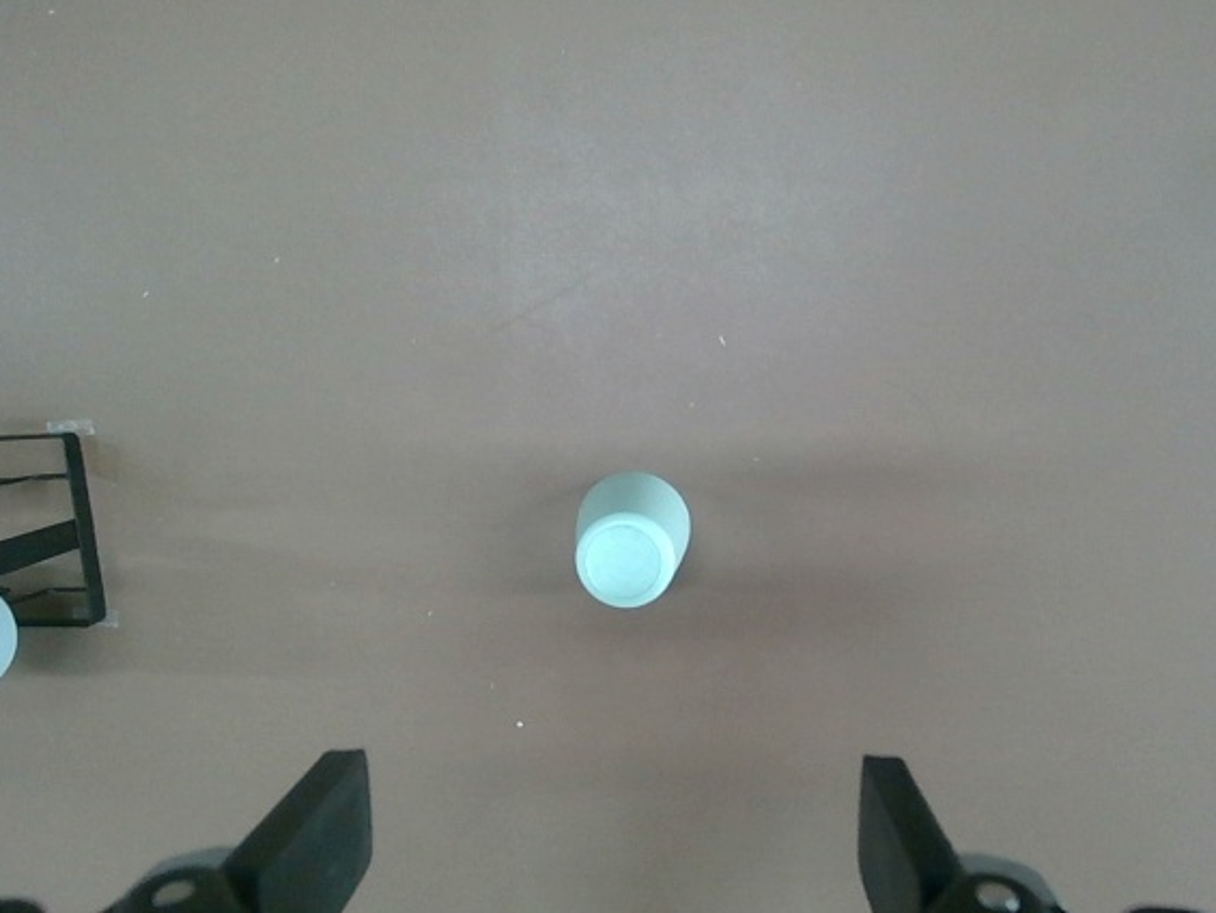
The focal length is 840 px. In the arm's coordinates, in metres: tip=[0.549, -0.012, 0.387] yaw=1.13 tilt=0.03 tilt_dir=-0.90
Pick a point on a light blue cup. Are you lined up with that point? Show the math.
Light blue cup: at (633, 513)
Going straight down, the gripper lands at: (665, 477)
Error right in the image ≈ -0.017 m
Error up in the image ≈ -0.007 m
Image right, in the arm's axes = (cos(yaw), sin(yaw)) = (cos(1.13), sin(1.13)) = (0.427, 0.904)
Image up, in the arm's axes = (-sin(yaw), cos(yaw)) = (-0.904, 0.427)
Move = error right × image right + error up × image up = -0.017 × (0.427, 0.904) + (-0.007) × (-0.904, 0.427) = (-0.001, -0.018) m
New position = tip + move = (0.549, -0.012) + (-0.001, -0.018) = (0.548, -0.030) m
Length of the move = √((-0.001)² + (-0.018)²) = 0.018 m
Lined up (within 0.02 m)? 0.018 < 0.02, so yes
